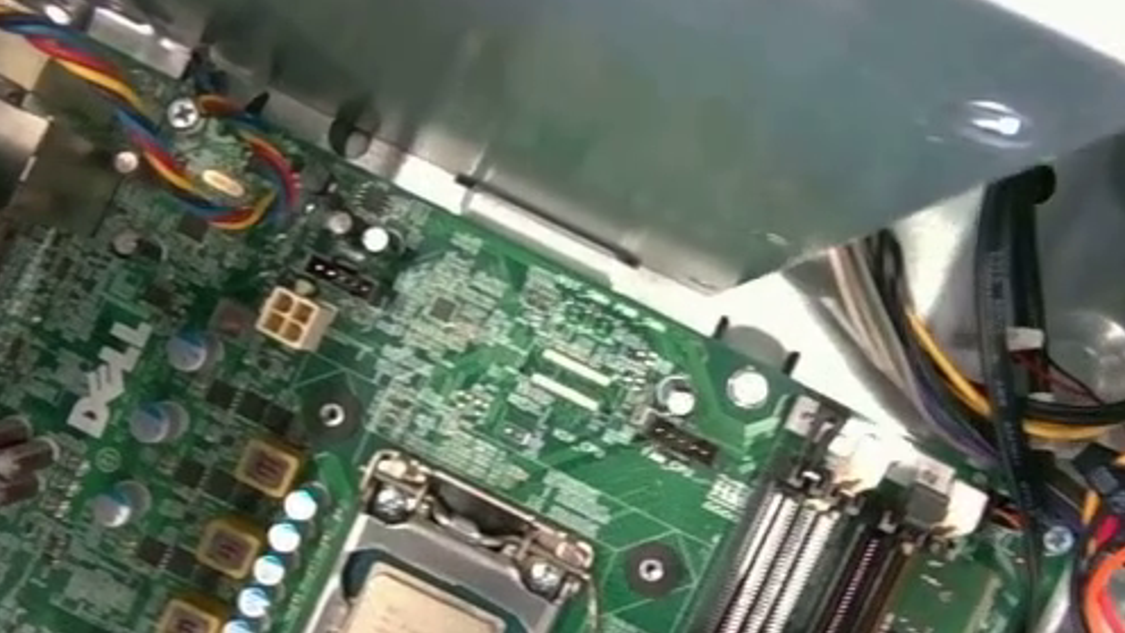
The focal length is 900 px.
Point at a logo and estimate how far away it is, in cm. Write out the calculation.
Location: (119, 361)
Edges: (82, 429), (133, 328)
Apparent size = √((133 − 82)² + (429 − 328)²) = 113 px
Real size ≈ 2.4 cm
Depth = focal length × real size / apparent size = 900 × 2.4 / 113 = 19.1 cm
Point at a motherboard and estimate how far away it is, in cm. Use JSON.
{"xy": [309, 493], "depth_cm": 18.6}
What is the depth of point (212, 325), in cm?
18.7
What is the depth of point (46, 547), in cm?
19.1
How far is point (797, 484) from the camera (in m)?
0.181
